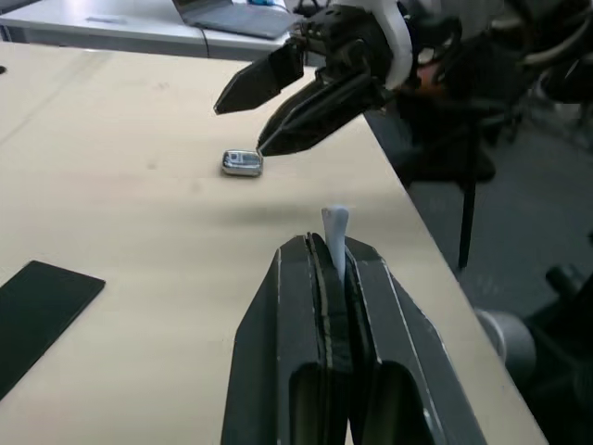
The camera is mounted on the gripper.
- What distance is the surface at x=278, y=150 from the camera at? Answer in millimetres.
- 201 mm
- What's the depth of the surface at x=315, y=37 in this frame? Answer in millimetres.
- 218 mm
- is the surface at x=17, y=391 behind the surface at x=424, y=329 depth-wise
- Yes
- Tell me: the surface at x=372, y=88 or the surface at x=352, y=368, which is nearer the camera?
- The surface at x=352, y=368
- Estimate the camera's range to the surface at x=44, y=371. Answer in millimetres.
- 188 mm
